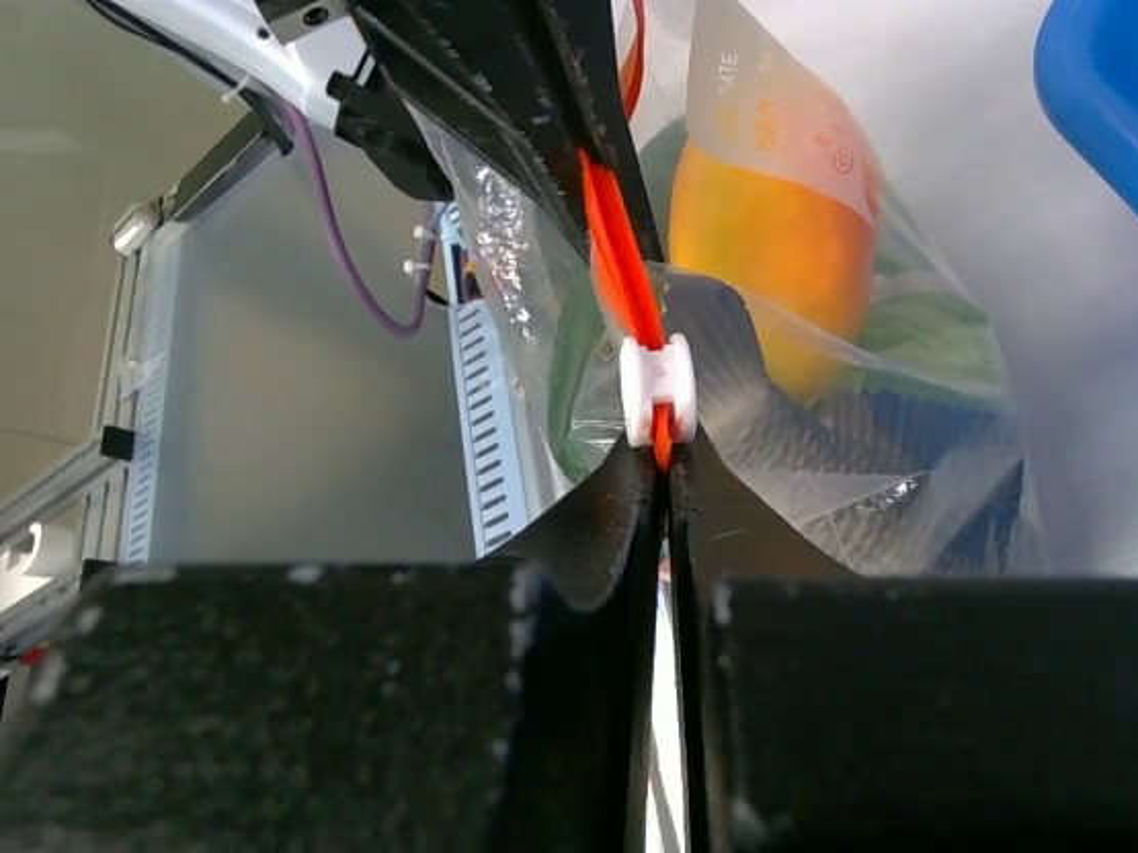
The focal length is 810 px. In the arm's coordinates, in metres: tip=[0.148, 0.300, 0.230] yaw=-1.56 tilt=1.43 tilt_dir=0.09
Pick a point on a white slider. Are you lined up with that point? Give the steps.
White slider: pixel (661, 392)
Where the gripper would land if it went straight down: (941, 644)
Offset right in the image ≈ 0.011 m (measured in the arm's xy plane; from this camera angle, the point appears left of the landing spot)
Offset up in the image ≈ 0.003 m
Image right, in the arm's axes = (cos(yaw), sin(yaw)) = (cos(-1.56), sin(-1.56)) = (0.011, -1.000)
Image up, in the arm's axes = (-sin(yaw), cos(yaw)) = (1.000, 0.011)
Move = offset right × image right + offset up × image up = 0.011 × (0.011, -1.000) + 0.003 × (1.000, 0.011) = (0.003, -0.011) m
Goal = tip + move = (0.148, 0.300) + (0.003, -0.011) = (0.151, 0.289) m
Distance to move = √(0.003² + (-0.011)²) = 0.011 m
Lined up (within 0.02 m)? 0.011 < 0.02, so yes
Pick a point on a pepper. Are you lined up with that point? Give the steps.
Pepper: pixel (769, 238)
Where the gripper would land if it went straight down: (941, 644)
Offset right in the image ≈ 0.012 m (measured in the arm's xy plane; from this camera angle, the point appears left of the landing spot)
Offset up in the image ≈ 0.071 m
Image right, in the arm's axes = (cos(yaw), sin(yaw)) = (cos(-1.56), sin(-1.56)) = (0.011, -1.000)
Image up, in the arm's axes = (-sin(yaw), cos(yaw)) = (1.000, 0.011)
Move = offset right × image right + offset up × image up = 0.012 × (0.011, -1.000) + 0.071 × (1.000, 0.011) = (0.071, -0.011) m
Goal = tip + move = (0.148, 0.300) + (0.071, -0.011) = (0.219, 0.289) m
Distance to move = √(0.071² + (-0.011)²) = 0.072 m
Lined up (within 0.02 m)? 0.072 ≥ 0.02, so no
